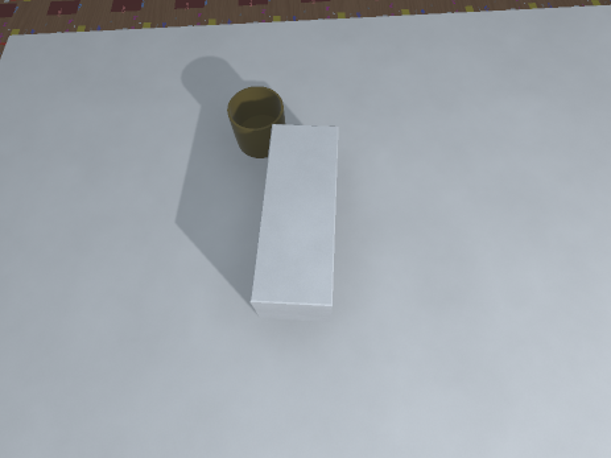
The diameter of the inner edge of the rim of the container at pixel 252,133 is 4 cm.
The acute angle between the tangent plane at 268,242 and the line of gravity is 90°.
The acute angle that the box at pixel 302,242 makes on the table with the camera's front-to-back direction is 8°.
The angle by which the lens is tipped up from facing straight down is 23°.
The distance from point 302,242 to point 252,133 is 10 cm.
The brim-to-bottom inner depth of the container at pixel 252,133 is 3 cm.
